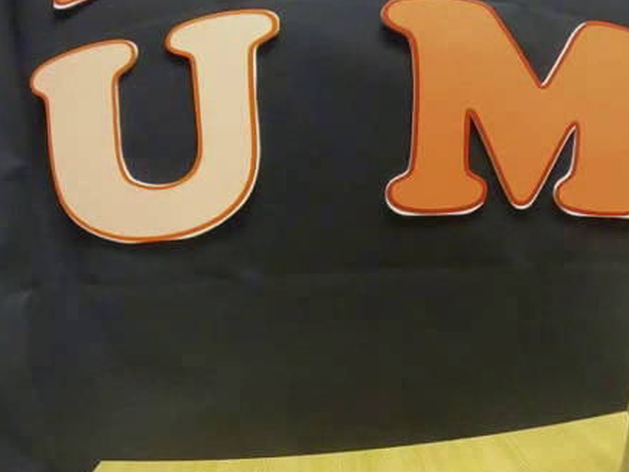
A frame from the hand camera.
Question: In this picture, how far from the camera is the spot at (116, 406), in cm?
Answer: 56.5cm, roughly.

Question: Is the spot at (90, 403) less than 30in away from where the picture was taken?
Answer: Yes.

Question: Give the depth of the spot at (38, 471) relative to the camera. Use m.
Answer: Approximately 0.501m.

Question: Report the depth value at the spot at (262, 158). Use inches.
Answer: Roughly 20.9in.

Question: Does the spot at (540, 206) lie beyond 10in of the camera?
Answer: Yes.

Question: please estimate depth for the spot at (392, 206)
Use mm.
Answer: Roughly 539mm.

